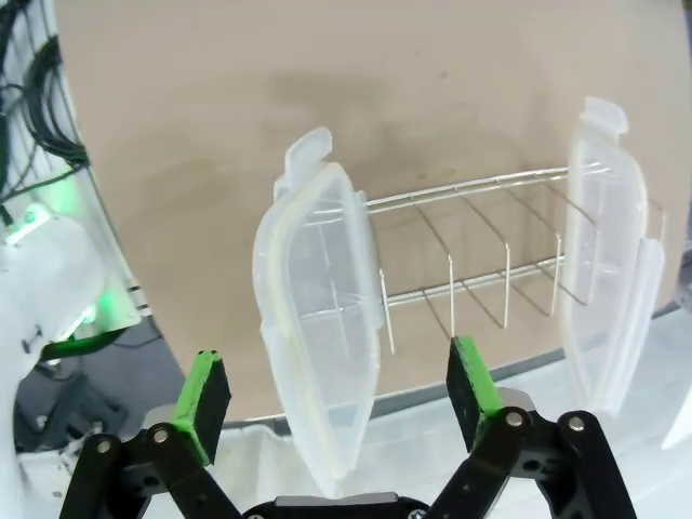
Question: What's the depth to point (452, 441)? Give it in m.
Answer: About 1.628 m.

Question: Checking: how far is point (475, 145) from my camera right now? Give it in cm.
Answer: Estimated at 29.2 cm.

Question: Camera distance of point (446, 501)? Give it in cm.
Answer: Its depth is about 6.8 cm.

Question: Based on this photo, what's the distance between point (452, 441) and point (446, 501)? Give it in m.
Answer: About 1.788 m.

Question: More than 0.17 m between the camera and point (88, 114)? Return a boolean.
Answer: true

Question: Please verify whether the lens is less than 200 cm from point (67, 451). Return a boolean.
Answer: true

